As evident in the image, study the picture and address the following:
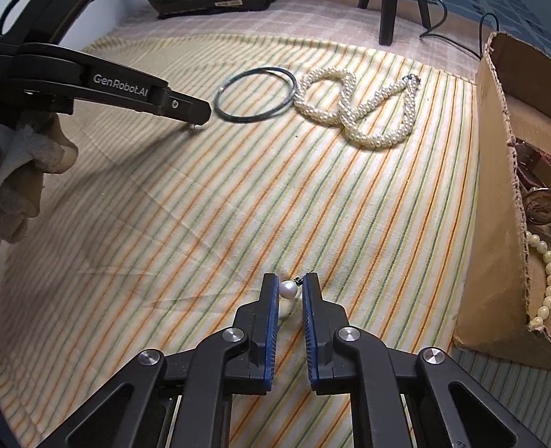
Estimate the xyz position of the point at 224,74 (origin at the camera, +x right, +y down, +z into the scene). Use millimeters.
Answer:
(-50, -141, 230)

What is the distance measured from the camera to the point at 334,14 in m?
0.287

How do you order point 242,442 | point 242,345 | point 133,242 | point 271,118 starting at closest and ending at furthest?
point 242,345 < point 242,442 < point 133,242 < point 271,118

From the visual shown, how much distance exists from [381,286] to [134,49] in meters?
0.421

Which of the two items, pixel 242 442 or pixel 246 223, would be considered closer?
pixel 242 442

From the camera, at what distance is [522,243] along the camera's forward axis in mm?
64

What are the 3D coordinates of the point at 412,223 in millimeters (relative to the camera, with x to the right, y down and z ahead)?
(76, 0, 140)

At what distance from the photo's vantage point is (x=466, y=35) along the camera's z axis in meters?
0.246

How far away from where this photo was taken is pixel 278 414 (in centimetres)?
10.7

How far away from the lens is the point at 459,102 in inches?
7.08

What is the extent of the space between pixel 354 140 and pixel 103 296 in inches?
7.63

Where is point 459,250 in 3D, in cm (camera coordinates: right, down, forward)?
(10.2, 1.6, 12.8)

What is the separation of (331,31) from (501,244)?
29.0 cm

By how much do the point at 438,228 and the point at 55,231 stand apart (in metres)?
0.281

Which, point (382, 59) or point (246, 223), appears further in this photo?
point (382, 59)

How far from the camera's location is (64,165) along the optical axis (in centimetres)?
12.6

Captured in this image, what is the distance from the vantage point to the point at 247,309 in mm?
99

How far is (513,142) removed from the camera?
8.2cm

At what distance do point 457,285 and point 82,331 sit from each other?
0.225 metres

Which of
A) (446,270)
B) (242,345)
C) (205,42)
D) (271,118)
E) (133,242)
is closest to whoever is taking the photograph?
(242,345)

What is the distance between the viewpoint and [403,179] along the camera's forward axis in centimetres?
15.2

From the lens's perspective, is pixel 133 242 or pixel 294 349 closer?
pixel 294 349

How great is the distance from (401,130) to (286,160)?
3.25 inches
